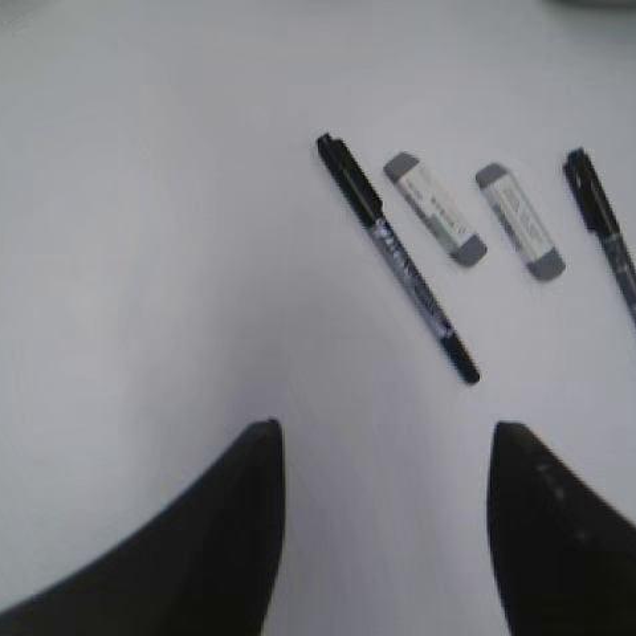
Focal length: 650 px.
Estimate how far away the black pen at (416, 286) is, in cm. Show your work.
True span: about 14.0 cm
Edges: (324, 135), (474, 382)
Span in pixels = sqrt((474 - 324)^2 + (382 - 135)^2) = 289 px
Distance from the camera = focal length * true span / span in pixels = 650 * 14.0 / 289 = 31.5 cm
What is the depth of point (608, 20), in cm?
36.7
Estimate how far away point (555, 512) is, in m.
0.085
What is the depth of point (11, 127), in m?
0.279
